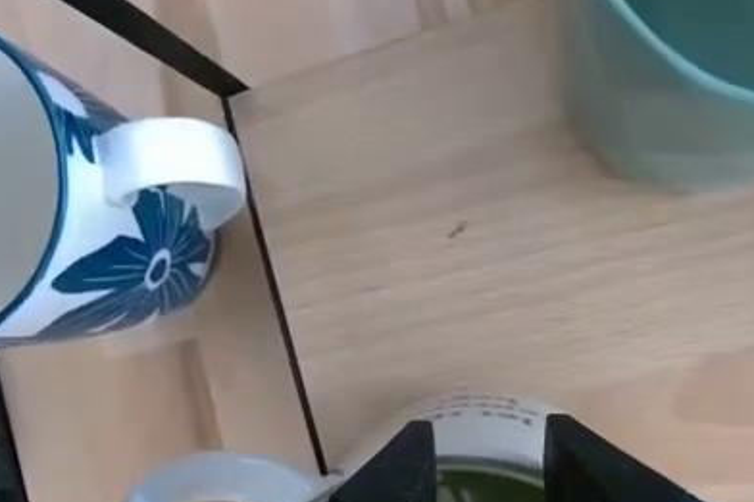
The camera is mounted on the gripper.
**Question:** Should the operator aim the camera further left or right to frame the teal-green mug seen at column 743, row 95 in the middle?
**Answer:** Right

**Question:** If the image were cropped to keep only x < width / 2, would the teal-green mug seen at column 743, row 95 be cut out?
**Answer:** Yes

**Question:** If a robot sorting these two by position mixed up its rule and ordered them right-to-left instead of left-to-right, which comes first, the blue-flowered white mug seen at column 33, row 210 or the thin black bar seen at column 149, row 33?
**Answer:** The thin black bar

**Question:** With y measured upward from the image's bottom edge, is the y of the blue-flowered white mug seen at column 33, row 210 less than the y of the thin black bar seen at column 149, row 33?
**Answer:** Yes

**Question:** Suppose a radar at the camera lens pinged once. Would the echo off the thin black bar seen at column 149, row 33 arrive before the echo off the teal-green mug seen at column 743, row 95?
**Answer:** No

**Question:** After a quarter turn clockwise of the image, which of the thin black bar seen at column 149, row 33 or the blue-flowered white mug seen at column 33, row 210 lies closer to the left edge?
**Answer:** The blue-flowered white mug

